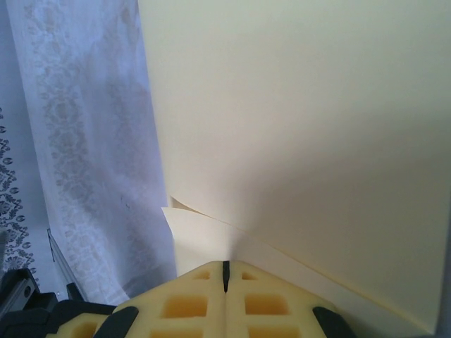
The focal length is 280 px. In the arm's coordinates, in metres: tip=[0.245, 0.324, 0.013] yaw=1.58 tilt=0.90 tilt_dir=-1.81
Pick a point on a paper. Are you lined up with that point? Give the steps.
Paper: at (303, 116)
Spot straight below the gripper: (240, 270)
Offset right in the image ≈ 0.022 m
Offset up in the image ≈ 0.054 m
Image right, in the arm's axes = (cos(yaw), sin(yaw)) = (cos(1.58), sin(1.58)) = (-0.009, 1.000)
Image up, in the arm's axes = (-sin(yaw), cos(yaw)) = (-1.000, -0.009)
Move = offset right · image right + offset up · image up = 0.022 · (-0.009, 1.000) + 0.054 · (-1.000, -0.009) = (-0.054, 0.022) m
Goal = tip + move = (0.245, 0.324) + (-0.054, 0.022) = (0.191, 0.346) m
Distance to move = √((-0.054)² + 0.022²) = 0.058 m
Lined up (within 0.02 m)? 0.058 ≥ 0.02, so no
